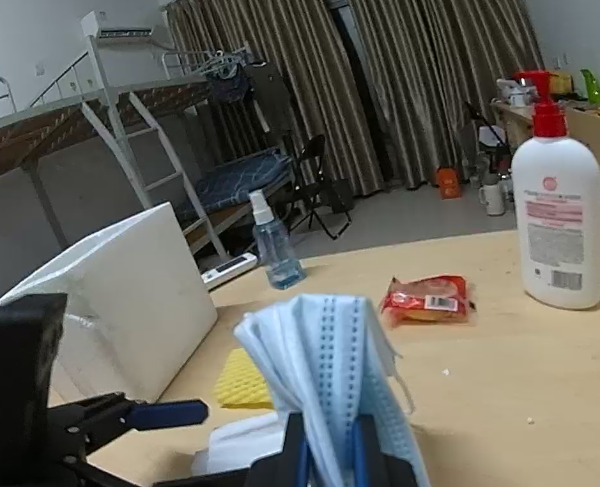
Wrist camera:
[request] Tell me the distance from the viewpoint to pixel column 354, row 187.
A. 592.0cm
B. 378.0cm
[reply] B.
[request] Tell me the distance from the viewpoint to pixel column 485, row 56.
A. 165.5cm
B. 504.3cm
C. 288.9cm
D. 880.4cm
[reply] C.
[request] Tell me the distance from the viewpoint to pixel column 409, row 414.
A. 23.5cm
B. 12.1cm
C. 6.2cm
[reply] A.
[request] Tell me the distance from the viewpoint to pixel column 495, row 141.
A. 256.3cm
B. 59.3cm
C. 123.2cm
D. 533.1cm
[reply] A.
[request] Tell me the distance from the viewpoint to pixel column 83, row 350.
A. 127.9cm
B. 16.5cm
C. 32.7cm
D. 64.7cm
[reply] C.
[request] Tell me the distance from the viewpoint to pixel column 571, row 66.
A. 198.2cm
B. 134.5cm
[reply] A.
